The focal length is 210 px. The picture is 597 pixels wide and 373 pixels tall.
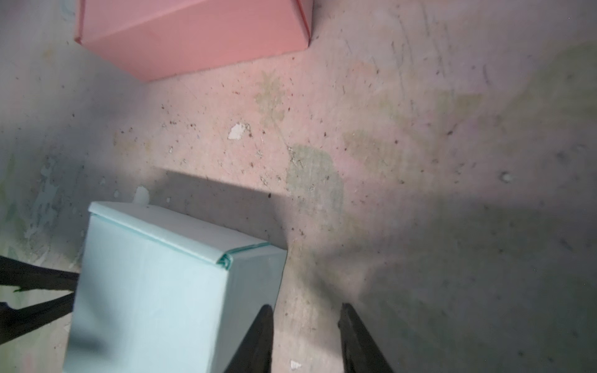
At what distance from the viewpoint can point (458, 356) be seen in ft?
0.307

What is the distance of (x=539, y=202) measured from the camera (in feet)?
0.288

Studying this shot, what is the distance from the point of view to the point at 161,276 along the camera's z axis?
0.330 feet

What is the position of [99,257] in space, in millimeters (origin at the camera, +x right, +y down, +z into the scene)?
(-115, 33, 118)

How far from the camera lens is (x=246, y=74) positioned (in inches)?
5.62

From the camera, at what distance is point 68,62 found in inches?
8.77

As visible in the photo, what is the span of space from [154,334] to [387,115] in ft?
0.507

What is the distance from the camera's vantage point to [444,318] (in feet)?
0.316

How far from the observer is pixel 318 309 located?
0.381 ft

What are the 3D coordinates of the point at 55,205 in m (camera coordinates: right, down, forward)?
(-0.253, 0.010, 0.215)

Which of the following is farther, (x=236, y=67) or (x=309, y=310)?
(x=236, y=67)

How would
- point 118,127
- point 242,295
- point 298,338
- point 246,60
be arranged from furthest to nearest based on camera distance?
1. point 118,127
2. point 246,60
3. point 298,338
4. point 242,295

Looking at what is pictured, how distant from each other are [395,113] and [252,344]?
11.5 centimetres

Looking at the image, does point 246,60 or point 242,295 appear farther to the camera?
point 246,60

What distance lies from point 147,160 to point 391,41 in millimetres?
191

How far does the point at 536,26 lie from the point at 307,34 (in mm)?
105

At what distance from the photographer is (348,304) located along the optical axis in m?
0.102

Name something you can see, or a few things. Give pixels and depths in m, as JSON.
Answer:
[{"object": "pink closed box", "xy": [193, 29], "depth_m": 0.120}]
